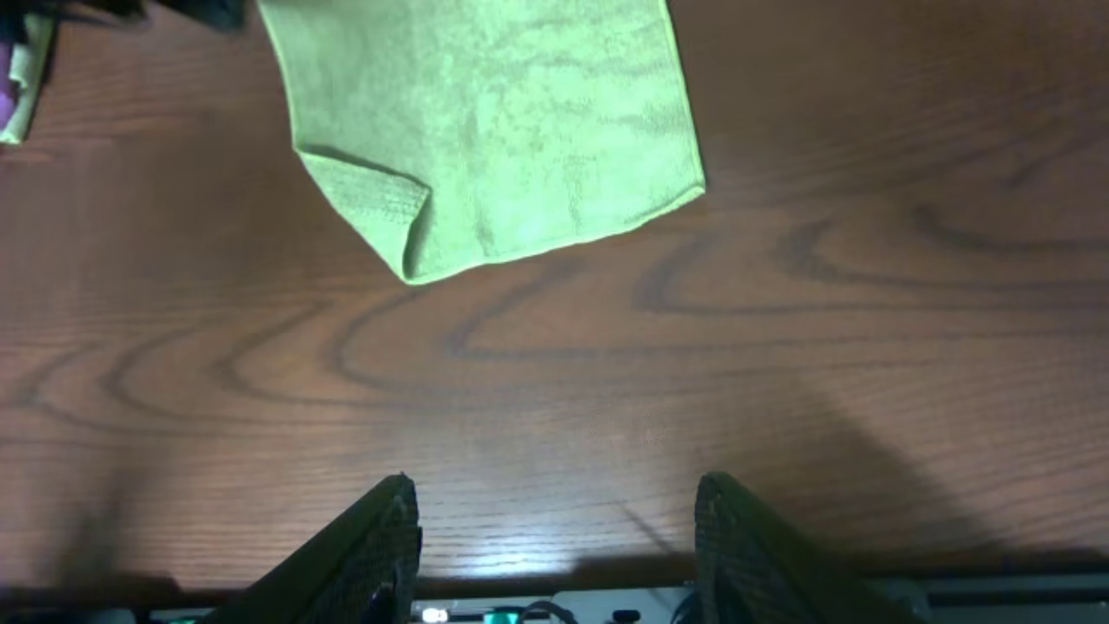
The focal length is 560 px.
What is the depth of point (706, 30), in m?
0.387
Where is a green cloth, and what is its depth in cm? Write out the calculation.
Pixel: (494, 139)
Edge pixels: (299, 152), (679, 61)
Size in pixels = √((679 - 299)² + (152 - 61)²) = 391 px
Physical size ≈ 28.7 cm
Depth = focal length · physical size / size in pixels = 560 · 28.7 / 391 = 41.1 cm
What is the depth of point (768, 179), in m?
0.363
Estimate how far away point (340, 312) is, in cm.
41.9
